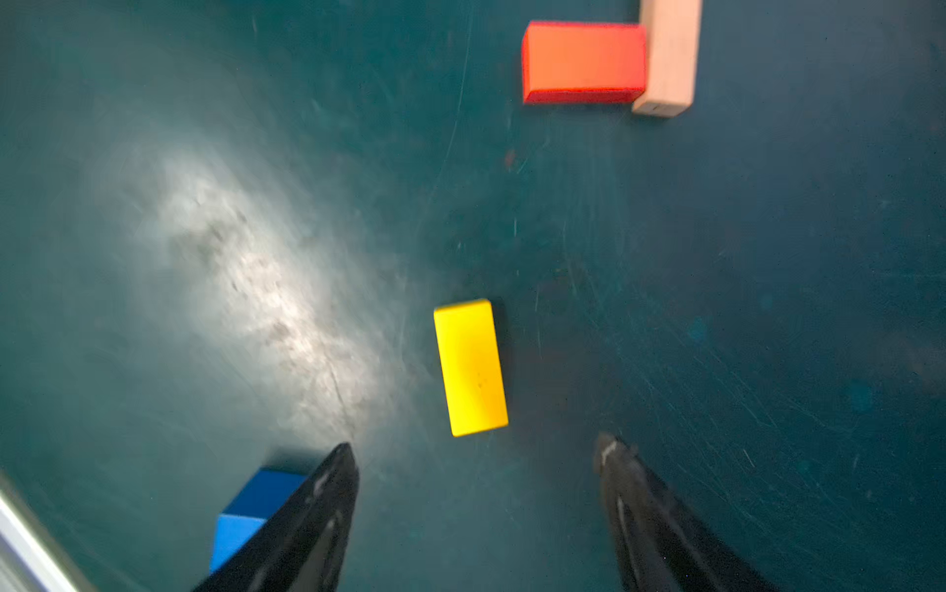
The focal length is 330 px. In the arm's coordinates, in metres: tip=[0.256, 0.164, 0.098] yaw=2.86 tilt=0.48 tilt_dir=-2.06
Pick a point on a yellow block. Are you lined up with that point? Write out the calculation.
Yellow block: at (471, 367)
Going straight down, the gripper lands at: (464, 398)
Gap right in the image: about 0.004 m
Gap up in the image: about 0.015 m
Image right, in the arm's axes = (cos(yaw), sin(yaw)) = (cos(2.86), sin(2.86)) = (-0.961, 0.278)
Image up, in the arm's axes = (-sin(yaw), cos(yaw)) = (-0.278, -0.961)
Move = gap right * image right + gap up * image up = 0.004 * (-0.961, 0.278) + 0.015 * (-0.278, -0.961) = (-0.008, -0.013) m
New position = tip + move = (0.256, 0.164) + (-0.008, -0.013) = (0.248, 0.151) m
Length of the move = sqrt((-0.008)^2 + (-0.013)^2) = 0.015 m
Lined up (within 0.02 m)? 0.015 < 0.02, so yes
